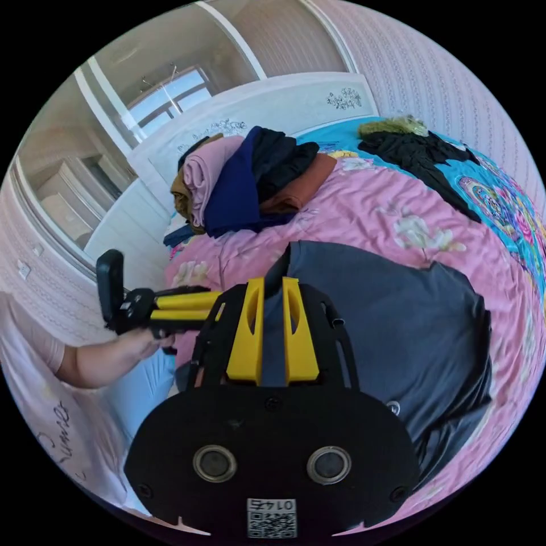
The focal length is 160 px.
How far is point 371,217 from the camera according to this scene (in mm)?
270

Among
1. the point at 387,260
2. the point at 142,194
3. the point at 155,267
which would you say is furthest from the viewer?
the point at 155,267

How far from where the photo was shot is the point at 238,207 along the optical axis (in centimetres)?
32.8

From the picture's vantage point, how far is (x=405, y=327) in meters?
0.163

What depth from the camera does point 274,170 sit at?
31.4 cm

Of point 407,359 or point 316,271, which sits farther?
point 316,271

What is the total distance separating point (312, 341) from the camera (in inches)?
2.82

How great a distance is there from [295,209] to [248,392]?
0.348m

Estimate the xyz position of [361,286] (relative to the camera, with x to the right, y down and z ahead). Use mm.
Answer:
(128, 11, 214)

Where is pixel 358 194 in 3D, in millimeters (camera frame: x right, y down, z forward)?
(197, -196, 312)

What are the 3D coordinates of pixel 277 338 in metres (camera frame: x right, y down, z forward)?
(0.005, 0.081, 0.211)

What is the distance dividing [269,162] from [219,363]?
0.396 meters

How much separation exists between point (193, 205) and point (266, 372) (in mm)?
421

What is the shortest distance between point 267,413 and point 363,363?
7.12 inches

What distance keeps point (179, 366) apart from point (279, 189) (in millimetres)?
432

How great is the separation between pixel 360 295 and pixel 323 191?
0.953 ft

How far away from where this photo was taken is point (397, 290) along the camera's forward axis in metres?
0.187

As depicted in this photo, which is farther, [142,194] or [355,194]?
[142,194]

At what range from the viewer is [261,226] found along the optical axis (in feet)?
1.246

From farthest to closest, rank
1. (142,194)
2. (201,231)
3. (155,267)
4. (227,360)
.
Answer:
(155,267), (142,194), (201,231), (227,360)

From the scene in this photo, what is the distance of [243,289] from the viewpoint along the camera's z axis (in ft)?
0.340

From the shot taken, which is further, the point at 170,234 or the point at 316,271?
the point at 170,234

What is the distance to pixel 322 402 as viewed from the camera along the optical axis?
0.143 ft
